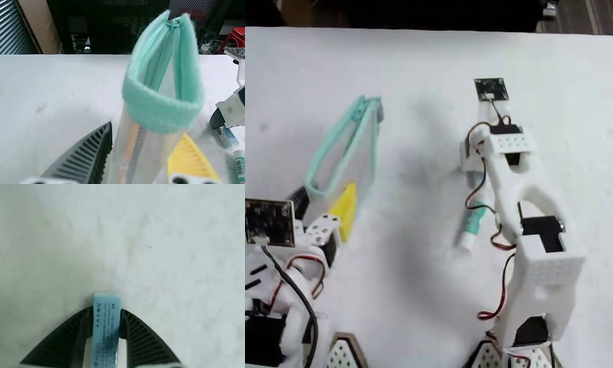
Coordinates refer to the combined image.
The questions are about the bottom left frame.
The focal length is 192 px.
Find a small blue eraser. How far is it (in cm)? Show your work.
Position in the image: (106, 338)
Edges: (92, 338), (118, 340)
Apparent size = sqrt((118 - 92)^2 + (340 - 338)^2) = 26 px
Real size: about 1.6 cm
Depth = focal length * real size / apparent size = 192 * 1.6 / 26 = 11.8 cm
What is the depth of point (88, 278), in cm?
13.0
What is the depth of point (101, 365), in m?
0.122
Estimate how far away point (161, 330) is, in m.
0.133
